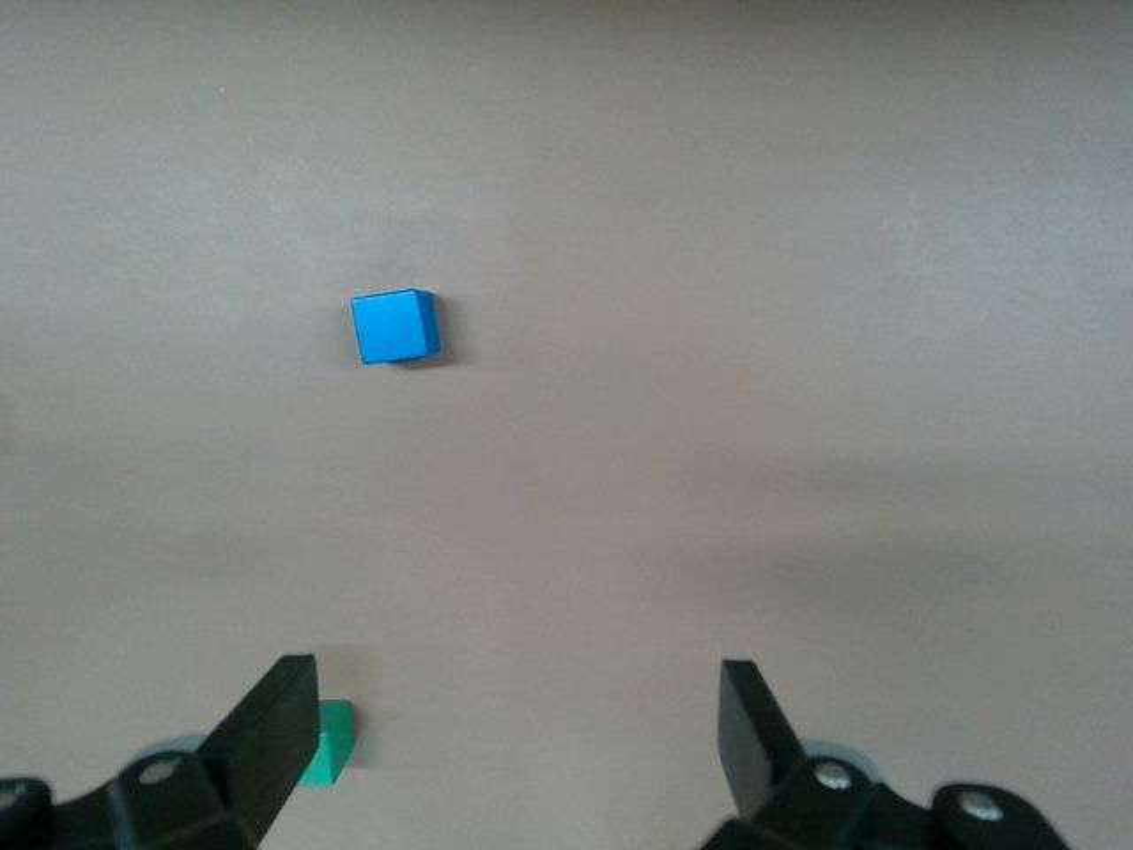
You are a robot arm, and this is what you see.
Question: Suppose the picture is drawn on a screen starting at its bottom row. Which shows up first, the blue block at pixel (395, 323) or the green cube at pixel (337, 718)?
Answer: the green cube

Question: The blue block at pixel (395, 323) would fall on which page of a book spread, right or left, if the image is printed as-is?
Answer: left

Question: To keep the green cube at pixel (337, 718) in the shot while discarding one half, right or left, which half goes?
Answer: right

